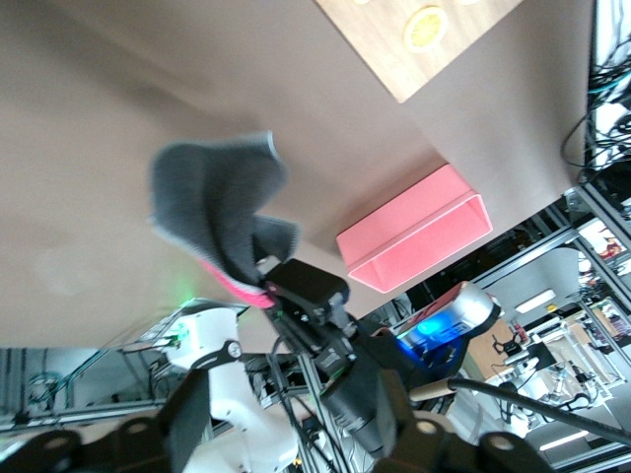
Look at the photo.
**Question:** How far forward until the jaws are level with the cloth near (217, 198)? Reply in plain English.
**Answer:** In the gripper's forward direction, the gap from the tips to the cloth near (217, 198) measures 24.1 cm.

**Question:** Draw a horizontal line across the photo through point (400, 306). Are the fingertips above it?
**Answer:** No.

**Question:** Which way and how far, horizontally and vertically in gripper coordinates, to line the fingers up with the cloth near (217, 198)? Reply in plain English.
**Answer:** To line the gripper up with the cloth near (217, 198) in its own frame, it should move 9.5 cm to the left and 8.5 cm up.

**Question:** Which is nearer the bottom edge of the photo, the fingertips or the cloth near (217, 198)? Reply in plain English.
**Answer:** The fingertips are closer to the bottom edge than the cloth near (217, 198).

